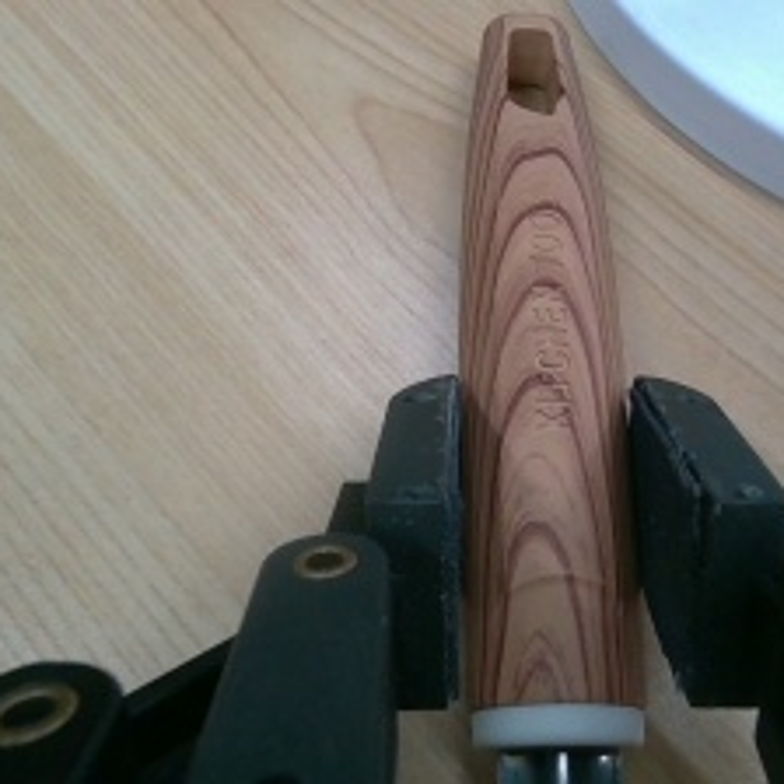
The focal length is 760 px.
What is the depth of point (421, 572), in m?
0.073
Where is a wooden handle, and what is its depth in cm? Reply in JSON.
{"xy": [551, 614], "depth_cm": 7.9}
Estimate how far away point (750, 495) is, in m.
0.072
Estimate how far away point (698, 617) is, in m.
0.073
